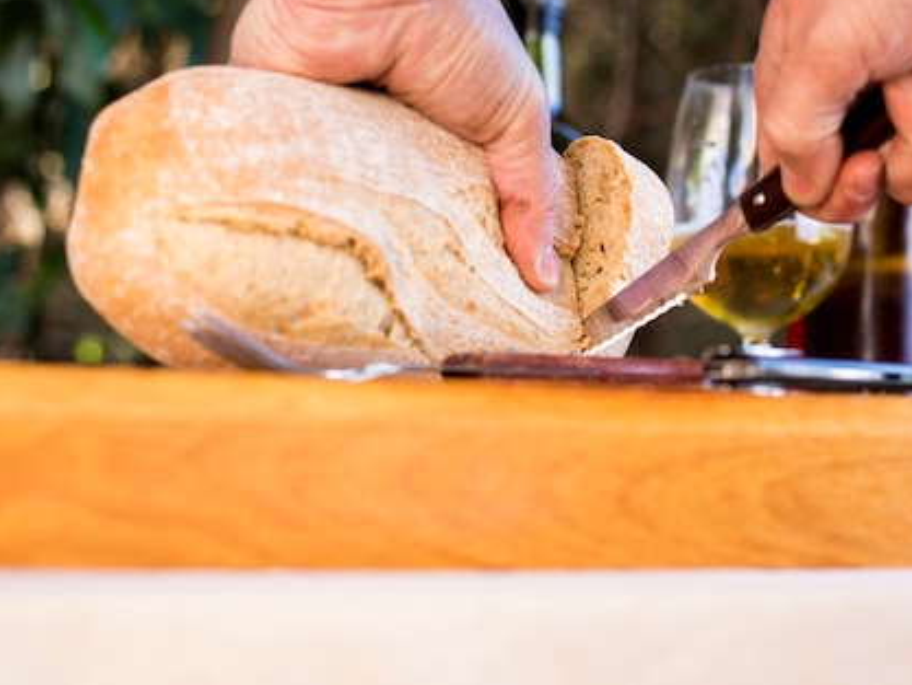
[INFO] the wine glass real width: 0.1 m.
[INFO] camera depth of the wine glass: 1.3 m.
